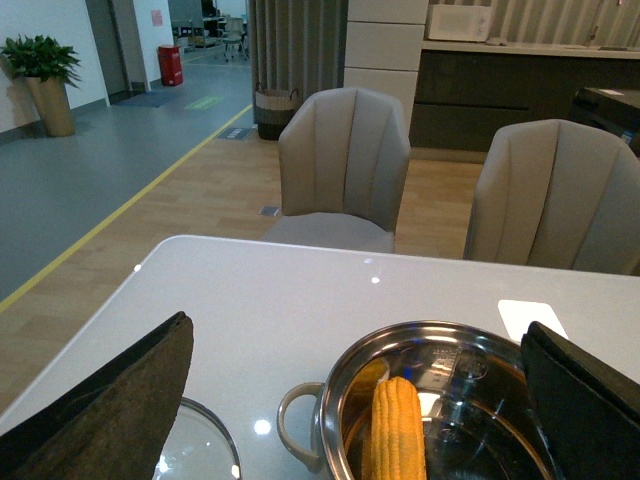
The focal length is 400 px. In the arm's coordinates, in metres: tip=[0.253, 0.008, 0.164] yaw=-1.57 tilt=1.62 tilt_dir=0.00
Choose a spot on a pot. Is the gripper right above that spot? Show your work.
Pot: at (330, 385)
Where the gripper would land: below the image
Gap right in the image ~ 0.008 m
Gap up in the image ~ 0.173 m
Image right, in the arm's axes = (cos(yaw), sin(yaw)) = (cos(-1.57), sin(-1.57)) = (0.001, -1.000)
Image up, in the arm's axes = (-sin(yaw), cos(yaw)) = (1.000, 0.001)
Move = gap right * image right + gap up * image up = 0.008 * (0.001, -1.000) + 0.173 * (1.000, 0.001) = (0.173, -0.008) m
New position = tip + move = (0.253, 0.008) + (0.173, -0.008) = (0.426, 0.000) m
Length of the move = sqrt(0.173**2 + (-0.008)**2) = 0.173 m
Lined up (within 0.02 m)? 0.173 >= 0.02, so no
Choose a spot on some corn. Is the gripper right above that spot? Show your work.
Corn: at (397, 429)
Where the gripper would land: below the image
Gap right in the image ~ 0.066 m
Gap up in the image ~ 0.150 m
Image right, in the arm's axes = (cos(yaw), sin(yaw)) = (cos(-1.57), sin(-1.57)) = (0.001, -1.000)
Image up, in the arm's axes = (-sin(yaw), cos(yaw)) = (1.000, 0.001)
Move = gap right * image right + gap up * image up = 0.066 * (0.001, -1.000) + 0.150 * (1.000, 0.001) = (0.150, -0.066) m
New position = tip + move = (0.253, 0.008) + (0.150, -0.066) = (0.403, -0.058) m
Length of the move = sqrt(0.150**2 + (-0.066)**2) = 0.164 m
Lined up (within 0.02 m)? 0.164 >= 0.02, so no
